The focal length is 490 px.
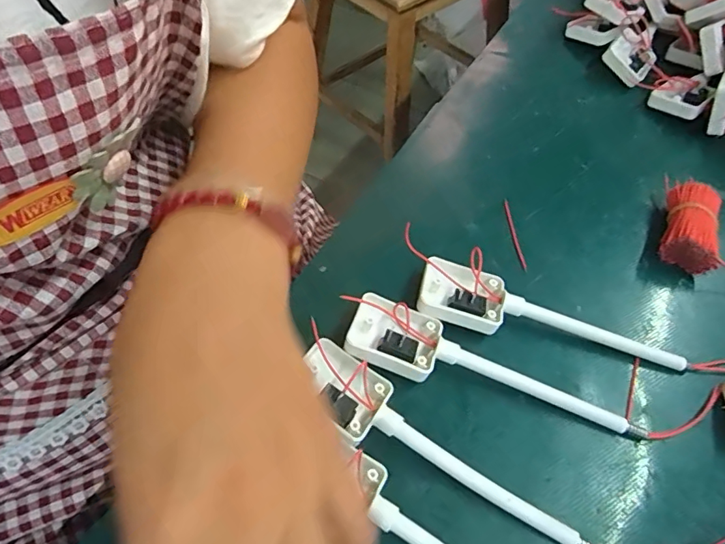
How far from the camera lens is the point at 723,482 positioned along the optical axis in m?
0.25

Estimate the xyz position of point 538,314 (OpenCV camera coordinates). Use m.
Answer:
(0.100, 0.024, 0.277)

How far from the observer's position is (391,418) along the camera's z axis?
239 mm

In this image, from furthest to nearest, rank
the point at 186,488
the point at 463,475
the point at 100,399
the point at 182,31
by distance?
1. the point at 100,399
2. the point at 463,475
3. the point at 182,31
4. the point at 186,488

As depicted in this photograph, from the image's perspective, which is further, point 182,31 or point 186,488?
point 182,31

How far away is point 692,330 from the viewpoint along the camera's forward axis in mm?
292

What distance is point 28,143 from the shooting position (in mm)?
161

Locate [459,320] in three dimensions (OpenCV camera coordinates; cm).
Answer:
(5.4, 2.7, 27.1)

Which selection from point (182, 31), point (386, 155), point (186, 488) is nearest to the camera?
point (186, 488)

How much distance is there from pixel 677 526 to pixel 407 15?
0.90 metres

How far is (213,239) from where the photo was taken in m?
0.18

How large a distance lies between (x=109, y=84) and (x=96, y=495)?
256 millimetres

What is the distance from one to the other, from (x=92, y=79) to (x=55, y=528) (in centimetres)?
28.5

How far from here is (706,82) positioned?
15.67 inches

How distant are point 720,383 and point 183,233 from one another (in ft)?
0.95

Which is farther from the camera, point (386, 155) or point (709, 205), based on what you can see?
point (386, 155)

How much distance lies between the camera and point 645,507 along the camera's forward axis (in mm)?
239

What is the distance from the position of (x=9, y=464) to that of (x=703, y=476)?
370 millimetres

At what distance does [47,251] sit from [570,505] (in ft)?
0.85

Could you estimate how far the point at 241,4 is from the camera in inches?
9.42

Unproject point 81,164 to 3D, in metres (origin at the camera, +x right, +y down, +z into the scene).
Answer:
(-0.103, -0.040, 0.181)

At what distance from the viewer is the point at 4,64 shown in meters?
0.14

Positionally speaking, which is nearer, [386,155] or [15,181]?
[15,181]
